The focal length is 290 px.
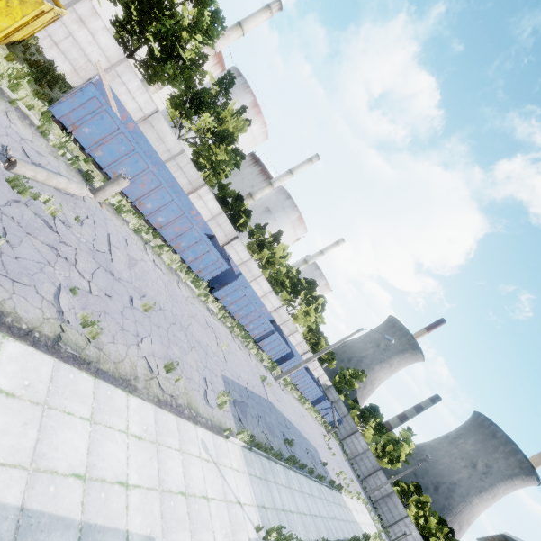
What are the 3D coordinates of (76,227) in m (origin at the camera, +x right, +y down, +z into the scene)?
(-6.10, -1.35, 8.90)

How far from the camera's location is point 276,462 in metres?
13.8

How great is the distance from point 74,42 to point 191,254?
12919 millimetres

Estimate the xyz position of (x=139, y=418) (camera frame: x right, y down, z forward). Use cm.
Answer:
(-317, 356, 680)

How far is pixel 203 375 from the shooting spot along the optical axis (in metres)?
11.7

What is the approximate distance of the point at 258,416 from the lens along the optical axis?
602 inches

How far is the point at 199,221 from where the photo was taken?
21.5m

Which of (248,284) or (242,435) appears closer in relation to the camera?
(242,435)

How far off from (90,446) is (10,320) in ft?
8.98

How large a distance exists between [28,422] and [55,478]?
963 mm

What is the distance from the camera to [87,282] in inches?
312

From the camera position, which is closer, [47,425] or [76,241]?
[47,425]

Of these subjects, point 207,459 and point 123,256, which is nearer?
point 207,459

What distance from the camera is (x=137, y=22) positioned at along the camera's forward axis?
1722 cm

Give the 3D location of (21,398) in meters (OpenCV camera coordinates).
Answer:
(-4.05, 2.07, 4.53)

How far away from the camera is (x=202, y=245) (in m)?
17.8

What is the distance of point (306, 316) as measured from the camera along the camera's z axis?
43.0 m

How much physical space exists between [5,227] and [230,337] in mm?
14530

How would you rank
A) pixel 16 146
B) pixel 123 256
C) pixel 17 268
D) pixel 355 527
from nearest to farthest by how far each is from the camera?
pixel 17 268 < pixel 16 146 < pixel 123 256 < pixel 355 527

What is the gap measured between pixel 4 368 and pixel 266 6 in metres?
53.5

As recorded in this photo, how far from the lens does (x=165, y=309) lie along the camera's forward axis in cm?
1181

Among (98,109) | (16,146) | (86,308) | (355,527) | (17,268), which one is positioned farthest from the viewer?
(355,527)

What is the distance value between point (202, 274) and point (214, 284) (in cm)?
206
